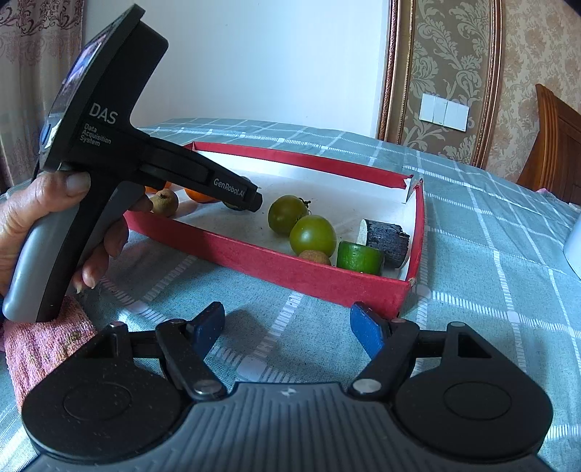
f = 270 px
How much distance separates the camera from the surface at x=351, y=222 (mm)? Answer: About 264 mm.
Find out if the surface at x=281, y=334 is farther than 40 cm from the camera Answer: no
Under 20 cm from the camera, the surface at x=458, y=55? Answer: no
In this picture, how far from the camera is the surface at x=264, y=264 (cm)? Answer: Estimated at 17.7 cm.
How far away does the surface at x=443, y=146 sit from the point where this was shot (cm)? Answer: Roughly 74.7 cm.
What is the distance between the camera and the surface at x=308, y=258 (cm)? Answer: 17.9 cm.
